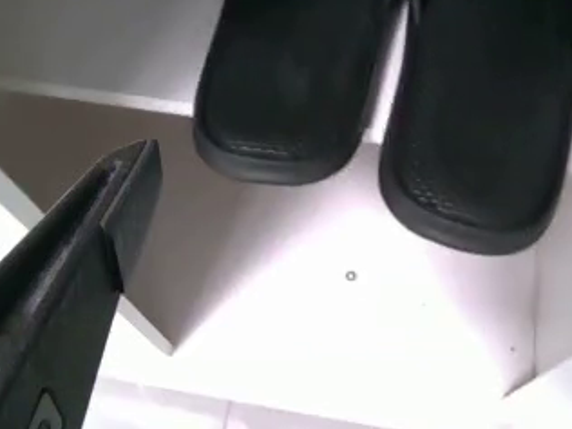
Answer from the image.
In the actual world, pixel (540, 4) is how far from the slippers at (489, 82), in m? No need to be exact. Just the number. 0.04
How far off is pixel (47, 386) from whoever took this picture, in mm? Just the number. 82
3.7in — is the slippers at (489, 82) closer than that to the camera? No
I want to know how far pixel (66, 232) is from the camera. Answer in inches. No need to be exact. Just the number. 4
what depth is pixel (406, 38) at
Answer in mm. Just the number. 222
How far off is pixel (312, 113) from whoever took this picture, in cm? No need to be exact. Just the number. 21
